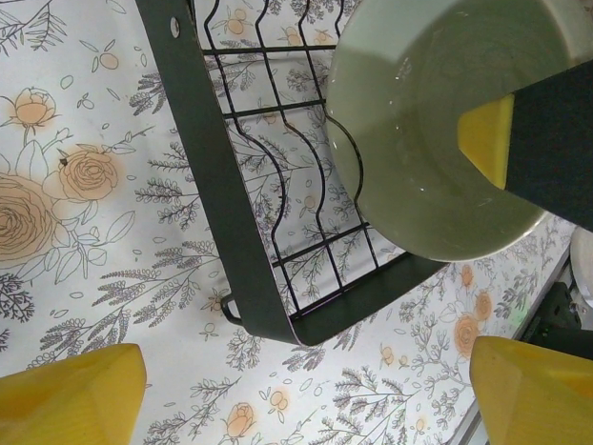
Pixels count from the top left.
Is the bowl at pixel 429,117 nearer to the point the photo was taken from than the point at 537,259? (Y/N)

Y

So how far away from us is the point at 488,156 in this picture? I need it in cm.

About 14.6 cm

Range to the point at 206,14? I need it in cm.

About 24.0 cm

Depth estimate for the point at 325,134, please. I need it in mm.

About 282 mm

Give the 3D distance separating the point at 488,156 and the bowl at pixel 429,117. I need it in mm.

About 95 mm

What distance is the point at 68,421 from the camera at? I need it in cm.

About 6.6 cm

